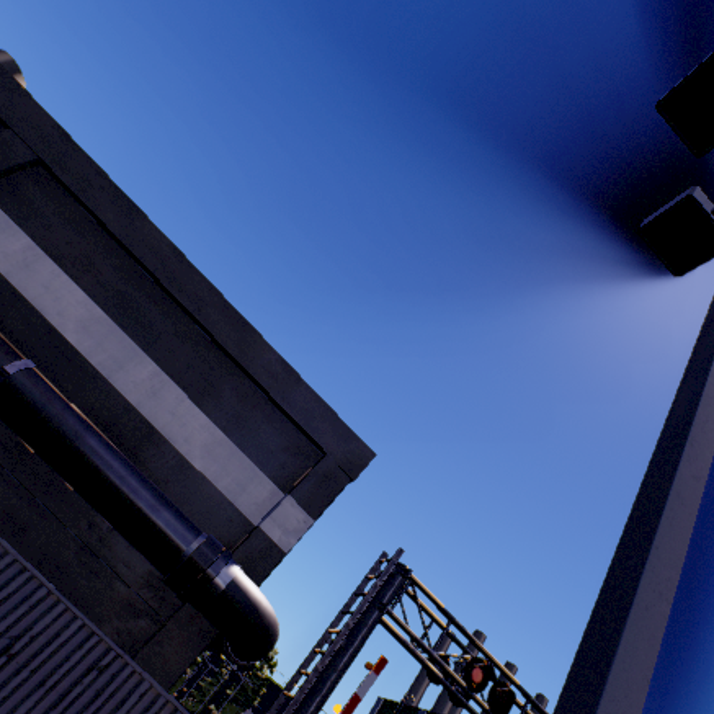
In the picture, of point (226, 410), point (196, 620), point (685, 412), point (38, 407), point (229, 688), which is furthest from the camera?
point (229, 688)

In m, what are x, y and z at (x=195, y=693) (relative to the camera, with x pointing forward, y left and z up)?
(77.29, 22.72, -48.57)

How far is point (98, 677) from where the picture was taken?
658 cm

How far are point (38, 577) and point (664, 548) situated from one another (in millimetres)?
7206

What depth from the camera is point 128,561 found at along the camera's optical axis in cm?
1133

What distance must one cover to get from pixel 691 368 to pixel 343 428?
1186cm

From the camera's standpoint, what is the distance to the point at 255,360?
14.0 m

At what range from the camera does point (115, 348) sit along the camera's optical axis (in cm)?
1293

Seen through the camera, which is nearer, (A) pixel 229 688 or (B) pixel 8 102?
(B) pixel 8 102

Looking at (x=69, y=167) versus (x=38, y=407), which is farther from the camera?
(x=69, y=167)

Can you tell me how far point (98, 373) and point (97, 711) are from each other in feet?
25.3

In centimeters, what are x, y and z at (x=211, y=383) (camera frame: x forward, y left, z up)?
(1352, 352, -69)

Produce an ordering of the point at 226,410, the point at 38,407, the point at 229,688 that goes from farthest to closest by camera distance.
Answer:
the point at 229,688 > the point at 226,410 > the point at 38,407

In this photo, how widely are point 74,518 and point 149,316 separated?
4.90m

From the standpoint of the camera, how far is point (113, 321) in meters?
13.2

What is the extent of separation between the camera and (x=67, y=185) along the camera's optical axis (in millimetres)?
13785

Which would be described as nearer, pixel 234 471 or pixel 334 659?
pixel 334 659

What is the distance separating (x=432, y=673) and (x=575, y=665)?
479 inches

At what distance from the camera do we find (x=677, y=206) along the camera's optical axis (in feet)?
16.2

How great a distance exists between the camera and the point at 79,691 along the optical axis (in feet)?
21.1

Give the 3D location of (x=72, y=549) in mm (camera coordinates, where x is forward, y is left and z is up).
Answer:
(11053, 5561, -3867)

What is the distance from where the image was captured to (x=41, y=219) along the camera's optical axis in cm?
1346

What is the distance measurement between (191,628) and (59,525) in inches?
132
